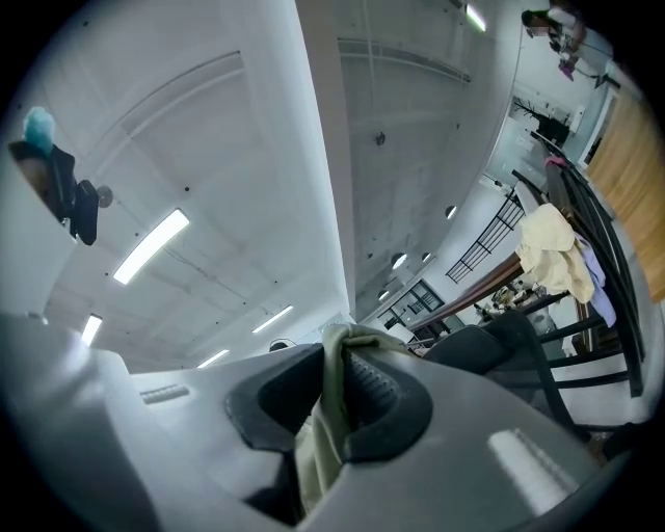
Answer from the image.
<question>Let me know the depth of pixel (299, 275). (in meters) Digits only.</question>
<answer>4.315</answer>
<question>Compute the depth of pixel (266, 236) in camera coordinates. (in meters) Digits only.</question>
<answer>2.861</answer>
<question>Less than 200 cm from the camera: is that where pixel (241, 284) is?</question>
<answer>No.</answer>
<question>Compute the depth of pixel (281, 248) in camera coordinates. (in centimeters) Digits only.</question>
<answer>328.3</answer>
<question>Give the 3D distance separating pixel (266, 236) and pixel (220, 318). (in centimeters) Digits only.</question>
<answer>275.4</answer>
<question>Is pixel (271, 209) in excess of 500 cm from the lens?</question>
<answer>No.</answer>
